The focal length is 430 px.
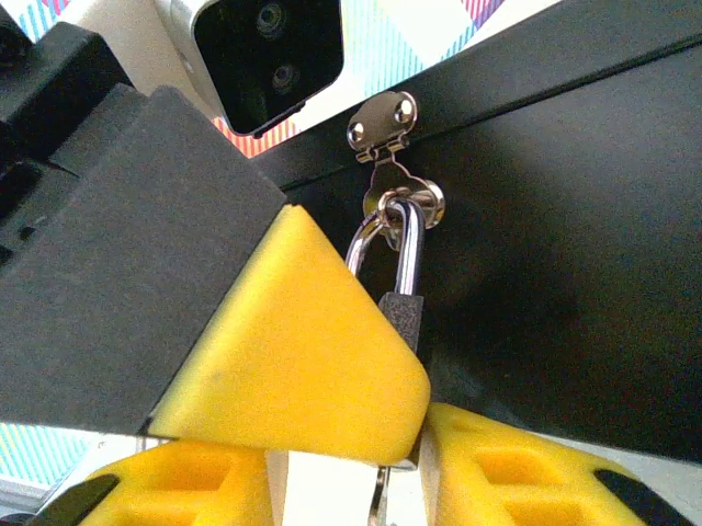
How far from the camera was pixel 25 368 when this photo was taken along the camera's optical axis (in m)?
0.051

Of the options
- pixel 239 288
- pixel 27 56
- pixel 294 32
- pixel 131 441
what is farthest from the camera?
pixel 131 441

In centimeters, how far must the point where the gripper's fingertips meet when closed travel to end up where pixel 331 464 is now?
22.8

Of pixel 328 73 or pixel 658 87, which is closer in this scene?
pixel 658 87

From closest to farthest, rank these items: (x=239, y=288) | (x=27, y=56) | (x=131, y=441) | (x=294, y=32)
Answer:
(x=239, y=288)
(x=27, y=56)
(x=294, y=32)
(x=131, y=441)

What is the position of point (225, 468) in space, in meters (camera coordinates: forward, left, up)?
(0.070, 0.020, -0.033)

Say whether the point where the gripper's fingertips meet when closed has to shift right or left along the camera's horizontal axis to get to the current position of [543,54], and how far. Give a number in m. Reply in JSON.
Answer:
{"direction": "right", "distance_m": 0.050}

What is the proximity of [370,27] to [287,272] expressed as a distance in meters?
0.551

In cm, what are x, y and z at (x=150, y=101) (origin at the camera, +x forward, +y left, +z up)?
(6.6, 3.0, 2.5)

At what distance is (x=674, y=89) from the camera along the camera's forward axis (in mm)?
94

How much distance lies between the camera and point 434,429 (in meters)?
0.077

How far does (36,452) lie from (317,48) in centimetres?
68.3

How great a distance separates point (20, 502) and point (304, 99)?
66.4cm

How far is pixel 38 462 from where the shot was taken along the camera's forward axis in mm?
578

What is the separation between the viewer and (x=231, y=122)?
4.89 inches

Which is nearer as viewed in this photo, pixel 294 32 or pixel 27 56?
pixel 27 56

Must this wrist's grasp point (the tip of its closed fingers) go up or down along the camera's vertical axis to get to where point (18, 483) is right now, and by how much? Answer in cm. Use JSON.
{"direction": "down", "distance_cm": 25.3}

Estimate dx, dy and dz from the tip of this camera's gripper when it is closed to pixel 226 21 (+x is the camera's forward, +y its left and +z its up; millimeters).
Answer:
(10, 30, 94)

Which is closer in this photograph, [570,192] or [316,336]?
[316,336]

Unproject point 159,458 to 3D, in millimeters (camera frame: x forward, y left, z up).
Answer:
(68, 30, -31)

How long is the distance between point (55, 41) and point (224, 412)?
75mm

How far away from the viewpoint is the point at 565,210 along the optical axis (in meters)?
0.118

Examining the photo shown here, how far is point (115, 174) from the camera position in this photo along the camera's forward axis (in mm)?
61

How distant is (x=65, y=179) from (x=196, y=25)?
53 millimetres

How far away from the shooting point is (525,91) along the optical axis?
0.379 feet

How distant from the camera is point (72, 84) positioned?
2.97 inches
